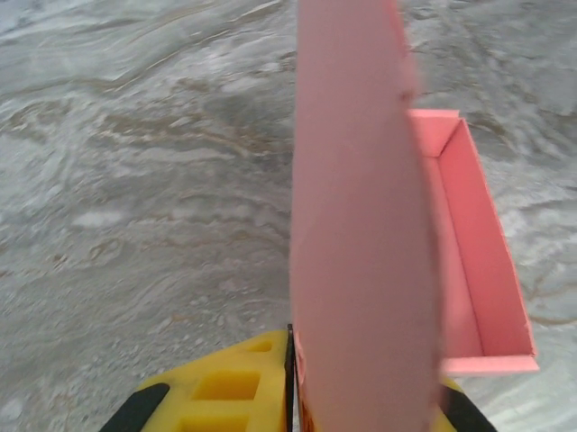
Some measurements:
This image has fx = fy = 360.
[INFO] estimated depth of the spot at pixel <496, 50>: 0.32 m.
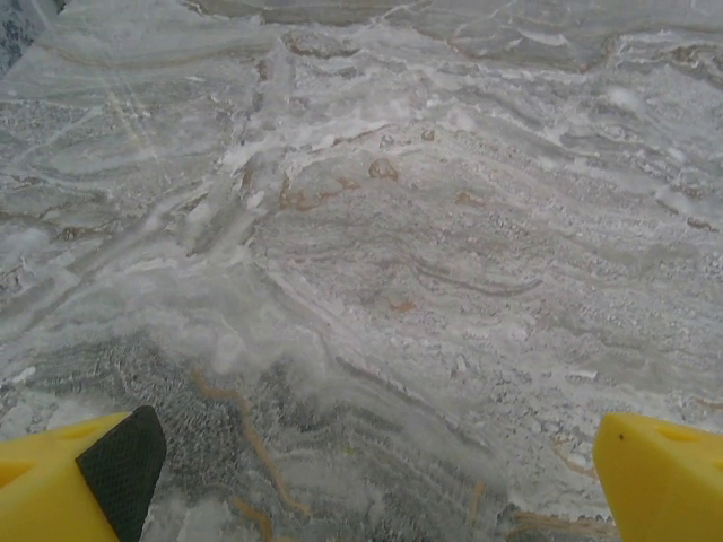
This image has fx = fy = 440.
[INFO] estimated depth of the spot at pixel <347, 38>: 0.28 m.
